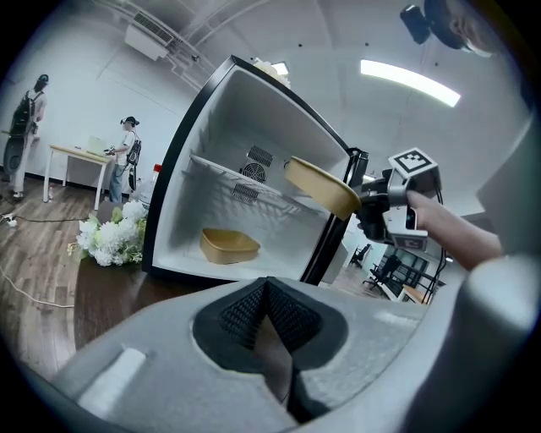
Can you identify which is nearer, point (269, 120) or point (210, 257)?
point (210, 257)

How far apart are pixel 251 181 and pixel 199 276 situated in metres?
0.227

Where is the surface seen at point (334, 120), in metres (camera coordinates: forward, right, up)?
(2.785, 1.800, 2.549)

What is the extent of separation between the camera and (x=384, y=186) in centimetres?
17.0

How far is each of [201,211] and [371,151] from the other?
4.732 m

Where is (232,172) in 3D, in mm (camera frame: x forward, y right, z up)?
(244, -70, 84)

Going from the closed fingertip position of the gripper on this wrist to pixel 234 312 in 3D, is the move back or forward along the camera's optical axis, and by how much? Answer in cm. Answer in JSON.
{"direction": "back", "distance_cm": 4.9}

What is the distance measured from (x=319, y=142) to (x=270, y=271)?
40.3 centimetres

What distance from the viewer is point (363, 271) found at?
149.73 inches

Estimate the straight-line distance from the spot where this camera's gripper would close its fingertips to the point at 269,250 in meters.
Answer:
0.400

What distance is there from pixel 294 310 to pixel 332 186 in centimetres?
18.7

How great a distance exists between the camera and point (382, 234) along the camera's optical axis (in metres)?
0.189

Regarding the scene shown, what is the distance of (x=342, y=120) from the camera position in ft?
8.673

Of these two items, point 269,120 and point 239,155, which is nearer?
point 269,120

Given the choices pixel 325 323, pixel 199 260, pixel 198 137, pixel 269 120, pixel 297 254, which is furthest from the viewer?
pixel 297 254

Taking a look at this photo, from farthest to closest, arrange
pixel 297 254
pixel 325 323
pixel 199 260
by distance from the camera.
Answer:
pixel 297 254
pixel 199 260
pixel 325 323

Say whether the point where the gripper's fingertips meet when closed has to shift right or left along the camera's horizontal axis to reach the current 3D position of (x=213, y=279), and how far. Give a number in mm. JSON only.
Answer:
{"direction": "left", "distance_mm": 125}

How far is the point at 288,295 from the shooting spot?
73 mm

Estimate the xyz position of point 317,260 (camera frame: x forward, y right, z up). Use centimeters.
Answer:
(35.0, 14.5, -13.8)

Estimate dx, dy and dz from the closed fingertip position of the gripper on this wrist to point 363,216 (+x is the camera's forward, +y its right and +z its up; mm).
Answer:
(110, 181, 48)

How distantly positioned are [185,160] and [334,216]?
0.382 m

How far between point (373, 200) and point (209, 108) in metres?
0.334

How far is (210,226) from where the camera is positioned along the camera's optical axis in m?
0.417

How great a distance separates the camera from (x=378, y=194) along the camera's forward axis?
17.5 cm

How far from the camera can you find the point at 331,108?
246.2 cm

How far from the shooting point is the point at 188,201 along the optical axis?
355 mm

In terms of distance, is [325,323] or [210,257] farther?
[210,257]
